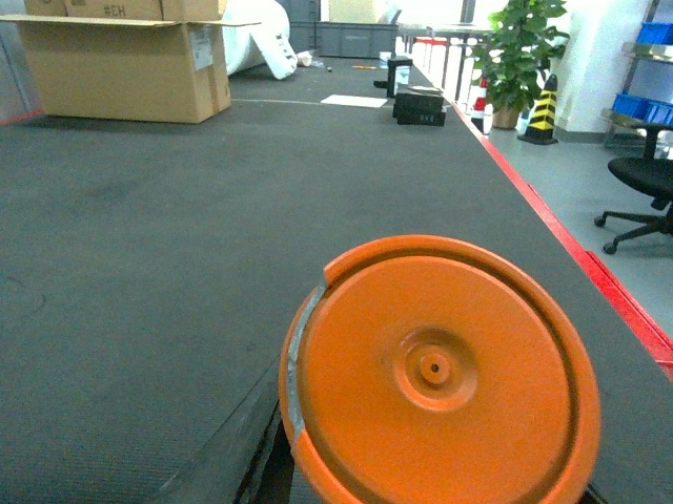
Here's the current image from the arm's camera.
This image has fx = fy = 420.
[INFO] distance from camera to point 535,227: 0.683 metres
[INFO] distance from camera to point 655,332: 0.457 metres
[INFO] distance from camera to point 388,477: 0.063 metres
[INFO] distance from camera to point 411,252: 0.068 metres
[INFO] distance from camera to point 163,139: 1.033 metres
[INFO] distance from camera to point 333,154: 0.967 metres
